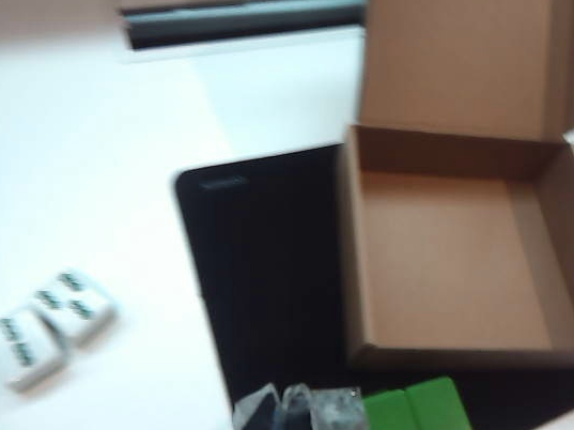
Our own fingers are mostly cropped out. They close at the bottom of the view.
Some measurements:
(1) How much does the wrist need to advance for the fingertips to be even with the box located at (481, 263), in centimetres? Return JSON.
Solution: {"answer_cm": 27.8}
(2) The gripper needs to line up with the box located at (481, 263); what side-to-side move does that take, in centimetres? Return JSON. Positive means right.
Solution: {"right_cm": 13.7}
